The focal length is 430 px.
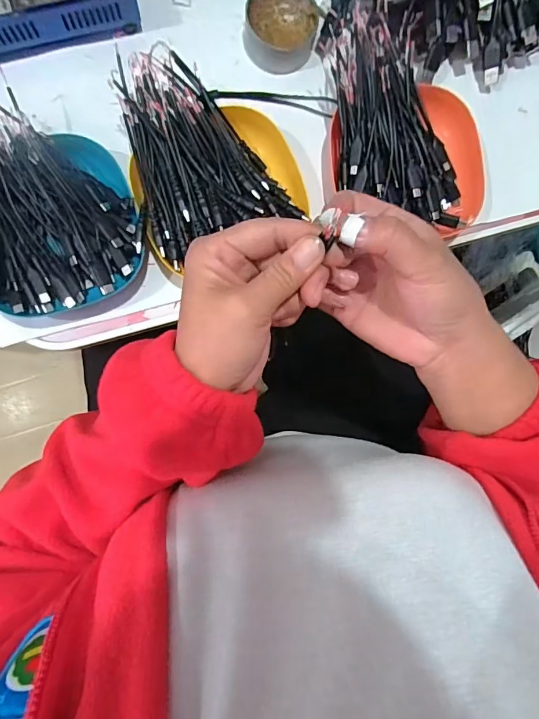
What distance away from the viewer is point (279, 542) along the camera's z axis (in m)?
0.23

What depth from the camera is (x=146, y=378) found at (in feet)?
0.81

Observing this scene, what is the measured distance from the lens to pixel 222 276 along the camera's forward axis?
24.1 centimetres

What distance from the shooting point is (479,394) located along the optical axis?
0.28m

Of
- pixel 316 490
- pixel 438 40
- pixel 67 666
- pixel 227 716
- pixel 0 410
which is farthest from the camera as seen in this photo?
pixel 0 410

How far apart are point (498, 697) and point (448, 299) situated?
0.620 ft

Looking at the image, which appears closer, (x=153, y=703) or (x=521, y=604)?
(x=153, y=703)

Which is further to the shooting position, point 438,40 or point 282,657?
point 438,40

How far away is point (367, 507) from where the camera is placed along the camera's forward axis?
25.2 cm

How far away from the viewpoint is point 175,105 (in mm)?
352

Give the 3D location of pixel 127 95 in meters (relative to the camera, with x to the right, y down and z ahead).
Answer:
(-0.111, -0.206, 0.351)

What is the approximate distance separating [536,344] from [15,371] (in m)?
1.03

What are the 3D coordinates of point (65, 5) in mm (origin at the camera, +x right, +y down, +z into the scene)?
(-164, -285, 365)

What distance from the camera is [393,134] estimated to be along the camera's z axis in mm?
368

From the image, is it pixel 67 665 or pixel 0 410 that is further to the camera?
pixel 0 410

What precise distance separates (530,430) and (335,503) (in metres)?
0.14

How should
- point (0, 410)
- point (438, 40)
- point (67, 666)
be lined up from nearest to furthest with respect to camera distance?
point (67, 666) → point (438, 40) → point (0, 410)

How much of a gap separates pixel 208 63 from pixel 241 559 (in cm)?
41.3

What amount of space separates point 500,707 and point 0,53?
1.757 ft

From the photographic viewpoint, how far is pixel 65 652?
0.616 feet

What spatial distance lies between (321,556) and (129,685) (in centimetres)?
10.3

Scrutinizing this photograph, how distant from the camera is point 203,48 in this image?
1.317 feet

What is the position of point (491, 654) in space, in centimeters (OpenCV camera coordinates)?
(9.3, 12.4, 17.5)
